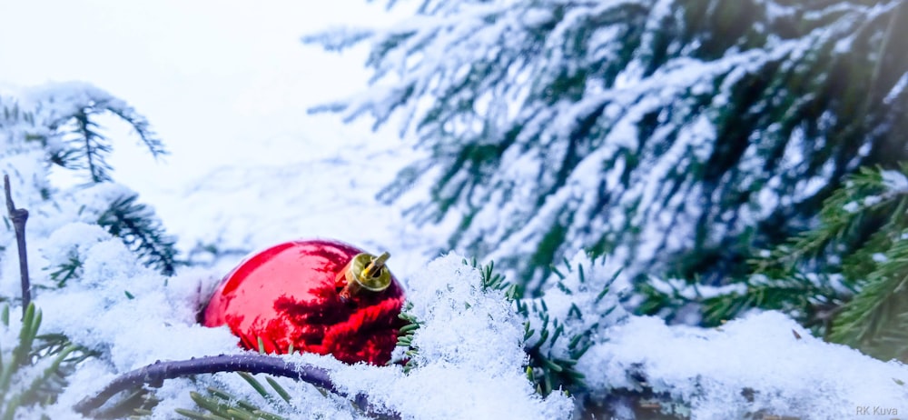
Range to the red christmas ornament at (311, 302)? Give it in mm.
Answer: 240 millimeters
